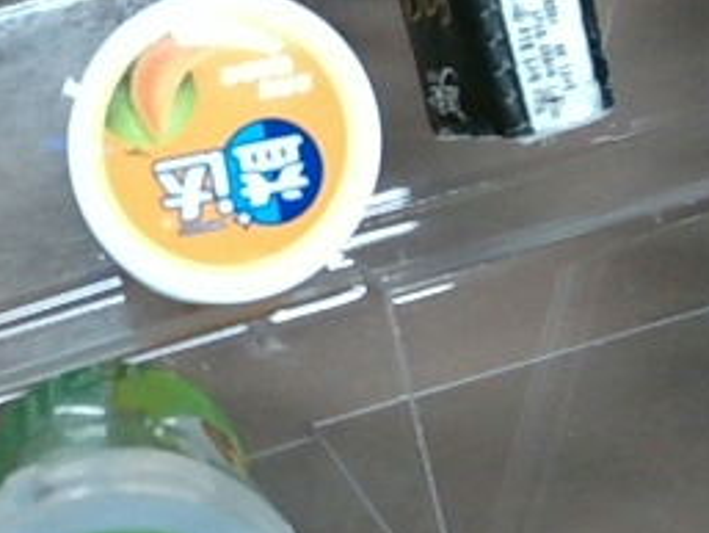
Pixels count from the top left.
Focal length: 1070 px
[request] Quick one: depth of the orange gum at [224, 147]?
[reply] 180 millimetres.
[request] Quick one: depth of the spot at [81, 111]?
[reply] 176 millimetres.
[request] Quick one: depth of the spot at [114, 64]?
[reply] 176 millimetres.
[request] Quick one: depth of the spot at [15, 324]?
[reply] 335 millimetres.
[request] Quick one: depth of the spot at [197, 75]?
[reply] 177 millimetres.
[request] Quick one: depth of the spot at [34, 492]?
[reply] 126 millimetres.
